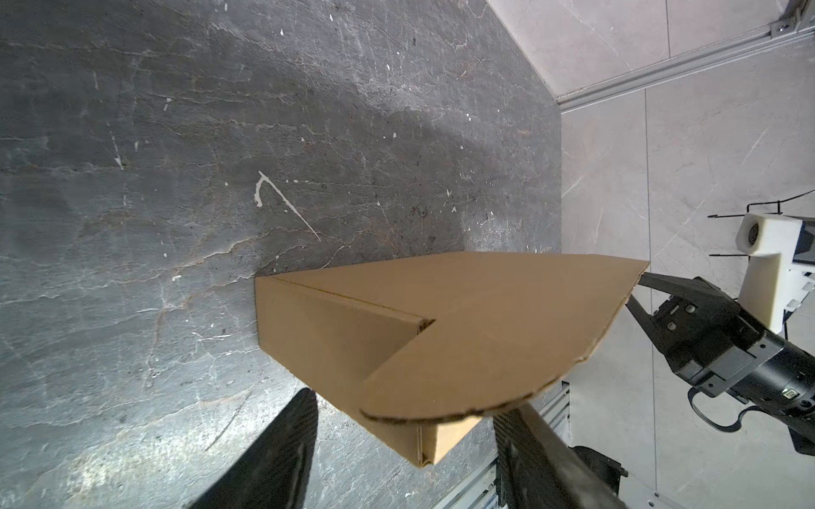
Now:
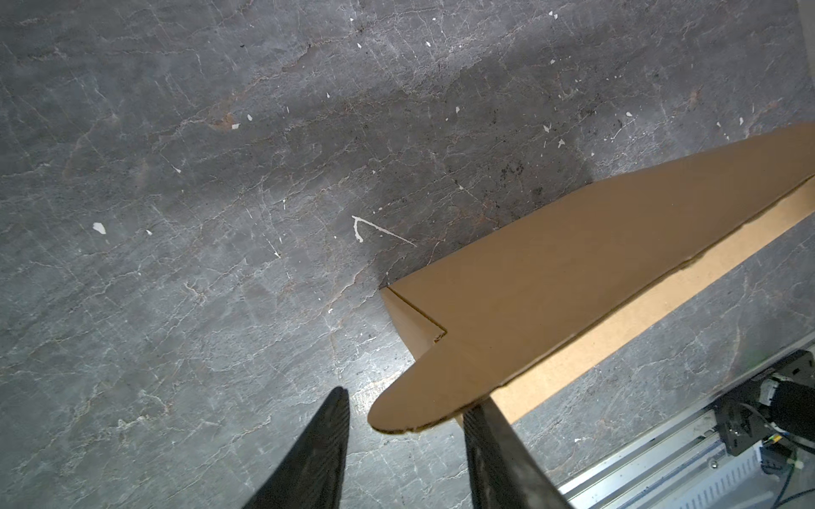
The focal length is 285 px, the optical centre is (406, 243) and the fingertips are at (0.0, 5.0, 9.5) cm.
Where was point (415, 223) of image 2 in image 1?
[327, 216]
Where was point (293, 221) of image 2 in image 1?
[171, 133]
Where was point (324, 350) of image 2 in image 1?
[139, 335]
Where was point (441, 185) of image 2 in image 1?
[362, 192]
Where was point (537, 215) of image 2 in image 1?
[432, 256]
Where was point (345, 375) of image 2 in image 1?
[160, 383]
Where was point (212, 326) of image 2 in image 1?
out of view
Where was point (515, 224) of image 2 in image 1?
[417, 258]
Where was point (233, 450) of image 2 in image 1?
out of view
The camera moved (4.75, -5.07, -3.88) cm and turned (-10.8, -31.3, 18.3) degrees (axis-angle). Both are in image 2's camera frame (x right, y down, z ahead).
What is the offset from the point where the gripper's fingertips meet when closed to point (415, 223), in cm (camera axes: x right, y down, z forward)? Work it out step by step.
In image 1: (327, 216)
Lens distortion: small
With the camera's turn undone = (327, 216) rotated by (10.8, 31.3, -18.3) degrees = (471, 162)
Shift in y = 162 - 223 = -61 px
Pixels from centre = 162 - 243 = -81 px
Depth = (focal length * move down - pixels from centre * move ahead) / shift = (285 * (-5.07) - (-81) * (-3.88)) / (-61) = (-1444.95 - 314.28) / (-61) = -1759.23 / (-61) = 28.8 cm
Right of the camera = (x - centre x) * depth / focal length = (415 - 406) * 28.8 / 285 = 0.9 cm
Down from the camera = (y - centre y) * depth / focal length = (223 - 243) * 28.8 / 285 = -2.0 cm
From the fingertips = (right, down, depth) - fingertips = (0.9, -2.0, 28.8) - (0.0, 5.0, 9.5) = (0.9, -7.0, 19.3) cm
If I closed now, would that point be between the fingertips? no
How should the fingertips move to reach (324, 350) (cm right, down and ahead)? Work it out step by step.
In image 1: (139, 335)
Lens distortion: small, but non-square pixels can throw off triangulation
Estimated depth ~ 26.5 cm
Right of the camera ~ -7.6 cm
Down from the camera ~ 9.3 cm
From the fingertips = (right, down, depth) - fingertips = (-7.6, 9.3, 26.5) - (0.0, 5.0, 9.5) = (-7.6, 4.3, 17.0) cm
If I closed now, would that point be between the fingertips? no
